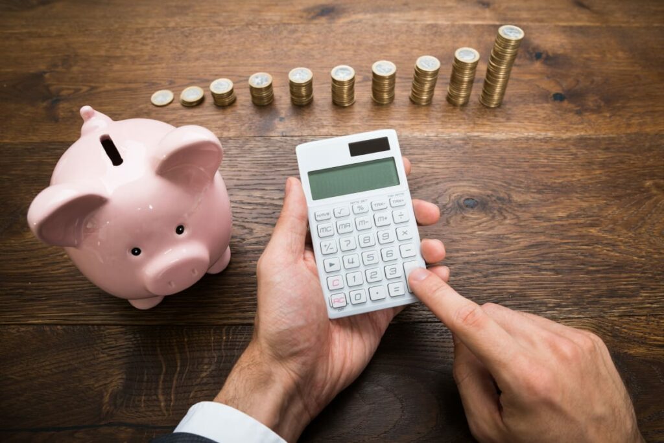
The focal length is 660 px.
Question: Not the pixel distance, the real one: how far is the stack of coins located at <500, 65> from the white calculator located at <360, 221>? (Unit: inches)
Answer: 8.4

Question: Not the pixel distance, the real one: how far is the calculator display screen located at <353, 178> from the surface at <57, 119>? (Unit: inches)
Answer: 11.4

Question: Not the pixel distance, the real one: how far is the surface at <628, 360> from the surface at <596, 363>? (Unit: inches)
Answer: 2.7

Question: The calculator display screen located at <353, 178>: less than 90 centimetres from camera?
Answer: Yes

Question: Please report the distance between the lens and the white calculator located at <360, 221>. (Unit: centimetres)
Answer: 46.6

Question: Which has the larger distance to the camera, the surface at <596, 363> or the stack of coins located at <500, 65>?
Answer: stack of coins located at <500, 65>

